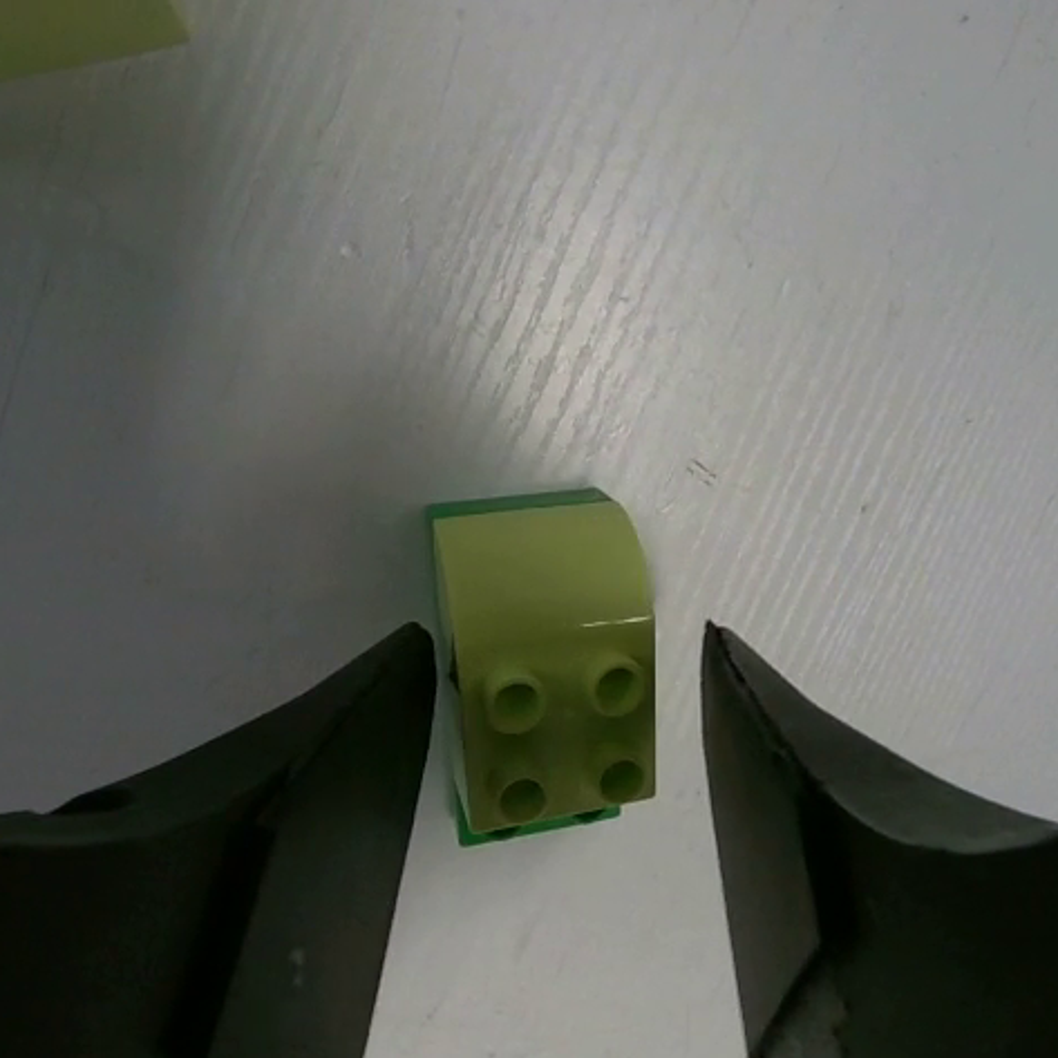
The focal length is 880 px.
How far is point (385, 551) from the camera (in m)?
0.152
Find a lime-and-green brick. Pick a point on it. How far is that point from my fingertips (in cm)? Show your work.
Where the fingertips would meet: at (565, 645), depth ≈ 14.9 cm
Lime-and-green brick: at (544, 589), depth ≈ 13.5 cm
Ahead = object depth − fingertip depth = 13.5 − 14.9 = -1.4 cm
Right of the fingertips ≈ -0.3 cm
Down from the fingertips ≈ -1.0 cm
Total distance = √(ahead² + right² + down²) = √((-1.4)² + (-0.3)² + (-1.0)²) = 1.7 cm
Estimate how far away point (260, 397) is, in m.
0.139
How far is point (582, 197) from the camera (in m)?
0.145
